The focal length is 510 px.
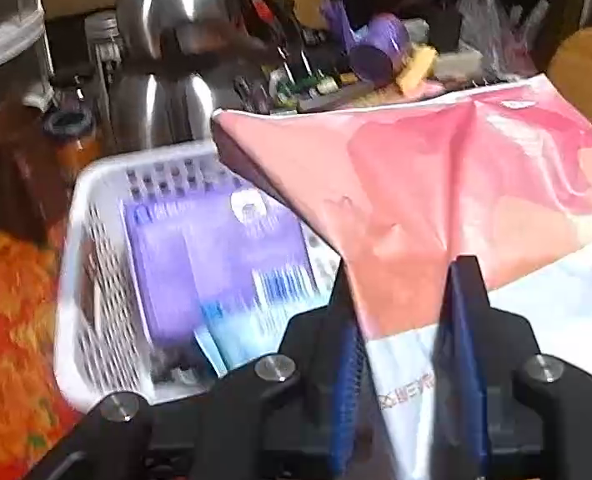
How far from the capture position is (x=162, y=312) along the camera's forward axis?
1.049ft

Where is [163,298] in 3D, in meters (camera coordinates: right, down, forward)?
(-0.085, 0.039, 0.321)

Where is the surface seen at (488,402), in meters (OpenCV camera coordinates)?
(0.030, 0.028, 0.078)

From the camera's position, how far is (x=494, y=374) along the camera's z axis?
83 mm

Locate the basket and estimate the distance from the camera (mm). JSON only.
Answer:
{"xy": [104, 277], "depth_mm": 330}

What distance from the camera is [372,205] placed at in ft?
0.407

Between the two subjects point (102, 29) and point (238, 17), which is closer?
point (238, 17)

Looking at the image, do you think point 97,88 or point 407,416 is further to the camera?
point 97,88

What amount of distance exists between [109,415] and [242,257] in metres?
0.251

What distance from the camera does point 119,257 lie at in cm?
37.9

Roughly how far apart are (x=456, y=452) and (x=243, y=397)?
0.051 meters

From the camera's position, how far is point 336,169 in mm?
128

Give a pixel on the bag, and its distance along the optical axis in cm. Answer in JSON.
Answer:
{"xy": [463, 194], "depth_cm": 13.2}

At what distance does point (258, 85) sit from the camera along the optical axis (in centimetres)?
46.5

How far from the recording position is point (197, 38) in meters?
0.407

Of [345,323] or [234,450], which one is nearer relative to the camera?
[234,450]

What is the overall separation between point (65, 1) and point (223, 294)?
77.4 centimetres

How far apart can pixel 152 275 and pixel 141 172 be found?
8.7 cm

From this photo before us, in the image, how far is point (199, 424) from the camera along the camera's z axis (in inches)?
3.19
